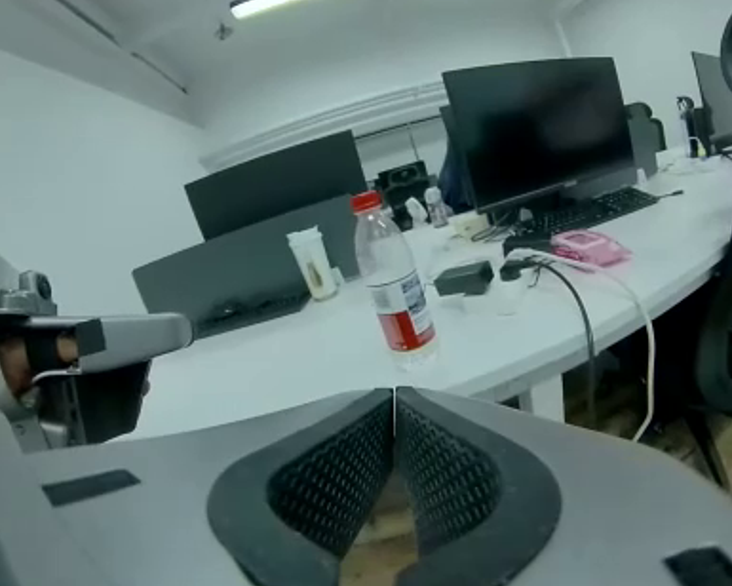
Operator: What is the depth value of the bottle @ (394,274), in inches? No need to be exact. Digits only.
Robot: 12
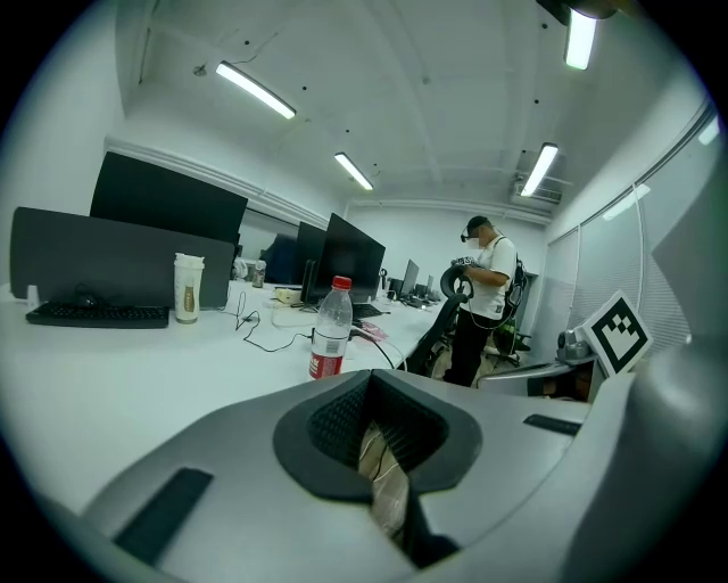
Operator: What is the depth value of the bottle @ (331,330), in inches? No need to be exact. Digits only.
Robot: 11
